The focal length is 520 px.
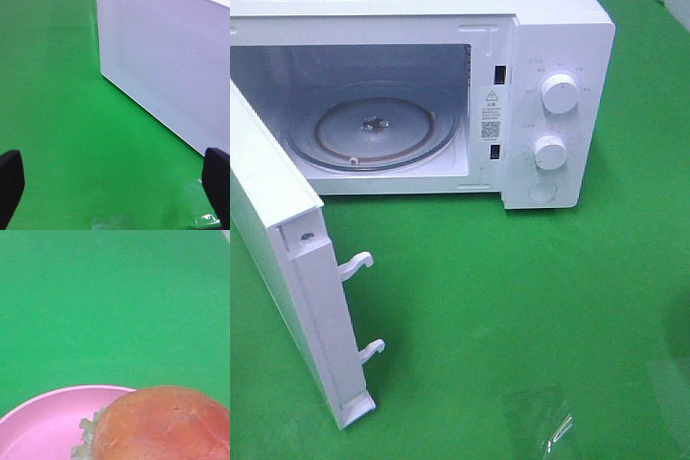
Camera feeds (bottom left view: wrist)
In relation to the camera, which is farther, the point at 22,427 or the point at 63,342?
the point at 63,342

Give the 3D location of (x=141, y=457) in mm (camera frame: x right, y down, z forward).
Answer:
(16, 68, 319)

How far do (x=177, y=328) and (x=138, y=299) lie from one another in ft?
0.19

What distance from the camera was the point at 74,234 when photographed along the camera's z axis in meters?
0.65

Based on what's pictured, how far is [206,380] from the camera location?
496 millimetres

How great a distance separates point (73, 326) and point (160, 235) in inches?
7.74

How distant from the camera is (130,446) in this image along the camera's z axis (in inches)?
12.76

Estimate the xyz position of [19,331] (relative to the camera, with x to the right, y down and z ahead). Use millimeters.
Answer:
(-97, -15, 523)

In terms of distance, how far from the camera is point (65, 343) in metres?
0.52

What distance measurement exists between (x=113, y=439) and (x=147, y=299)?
26.5 centimetres

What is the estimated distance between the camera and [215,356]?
52.0cm

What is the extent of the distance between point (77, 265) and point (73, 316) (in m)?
0.09

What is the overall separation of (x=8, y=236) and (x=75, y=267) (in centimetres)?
10.3

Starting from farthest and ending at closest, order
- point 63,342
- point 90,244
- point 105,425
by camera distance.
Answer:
point 90,244 → point 63,342 → point 105,425

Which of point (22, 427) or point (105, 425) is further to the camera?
point (22, 427)

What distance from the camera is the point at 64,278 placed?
59.0 centimetres

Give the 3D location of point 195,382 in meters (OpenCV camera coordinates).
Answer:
(0.072, 0.035, 0.493)

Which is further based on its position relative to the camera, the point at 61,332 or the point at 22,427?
the point at 61,332

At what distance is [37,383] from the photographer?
0.47 meters

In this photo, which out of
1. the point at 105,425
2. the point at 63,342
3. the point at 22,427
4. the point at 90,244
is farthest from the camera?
the point at 90,244

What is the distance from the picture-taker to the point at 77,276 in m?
0.59

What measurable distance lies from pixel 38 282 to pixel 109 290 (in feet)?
0.26

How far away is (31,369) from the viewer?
48.7cm
